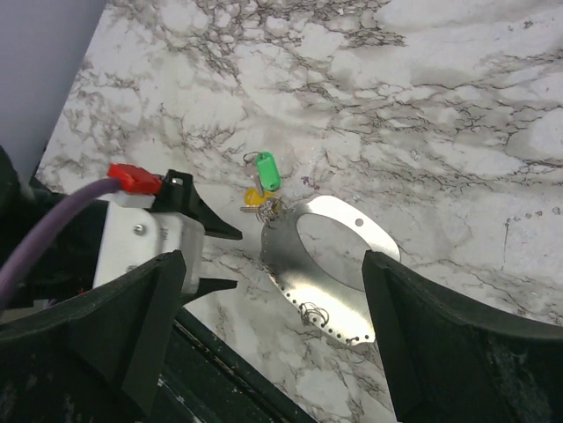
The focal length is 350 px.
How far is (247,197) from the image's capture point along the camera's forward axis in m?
0.410

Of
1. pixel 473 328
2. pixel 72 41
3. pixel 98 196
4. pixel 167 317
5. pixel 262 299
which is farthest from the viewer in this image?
pixel 72 41

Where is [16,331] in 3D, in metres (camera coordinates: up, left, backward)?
(-0.023, 0.053, -0.068)

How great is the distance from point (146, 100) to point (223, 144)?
177mm

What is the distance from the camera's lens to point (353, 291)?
0.338 m

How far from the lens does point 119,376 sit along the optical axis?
3.67 inches

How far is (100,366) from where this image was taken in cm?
8.4

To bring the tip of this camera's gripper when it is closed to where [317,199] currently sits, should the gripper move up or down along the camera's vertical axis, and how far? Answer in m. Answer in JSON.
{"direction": "up", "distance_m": 0.035}

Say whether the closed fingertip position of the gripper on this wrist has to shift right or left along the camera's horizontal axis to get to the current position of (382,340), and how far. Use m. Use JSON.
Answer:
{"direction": "right", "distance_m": 0.041}

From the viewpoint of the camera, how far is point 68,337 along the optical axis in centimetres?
7.2

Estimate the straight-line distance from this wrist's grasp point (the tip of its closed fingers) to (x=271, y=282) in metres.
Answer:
0.239

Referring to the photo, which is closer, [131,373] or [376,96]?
[131,373]

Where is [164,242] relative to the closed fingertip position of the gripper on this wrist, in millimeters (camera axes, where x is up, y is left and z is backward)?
(6, 52, -16)

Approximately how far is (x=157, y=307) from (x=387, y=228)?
0.256 metres

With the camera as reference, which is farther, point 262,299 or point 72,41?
point 72,41

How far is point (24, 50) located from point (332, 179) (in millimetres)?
607

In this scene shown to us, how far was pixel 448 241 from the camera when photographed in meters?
0.306

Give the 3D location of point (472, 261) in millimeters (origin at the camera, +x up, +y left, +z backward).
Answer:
(-41, -163, -295)

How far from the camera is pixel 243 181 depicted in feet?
1.368

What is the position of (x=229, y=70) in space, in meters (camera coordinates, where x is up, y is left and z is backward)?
(0.188, 0.072, -0.452)

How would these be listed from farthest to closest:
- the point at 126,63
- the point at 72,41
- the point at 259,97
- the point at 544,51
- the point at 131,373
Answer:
the point at 72,41, the point at 126,63, the point at 259,97, the point at 544,51, the point at 131,373

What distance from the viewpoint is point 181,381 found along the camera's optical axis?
41.8 cm

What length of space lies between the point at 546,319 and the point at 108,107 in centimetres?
63.1

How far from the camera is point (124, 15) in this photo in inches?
22.78

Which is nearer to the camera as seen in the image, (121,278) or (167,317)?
(121,278)

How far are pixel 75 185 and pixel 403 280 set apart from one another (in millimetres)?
615
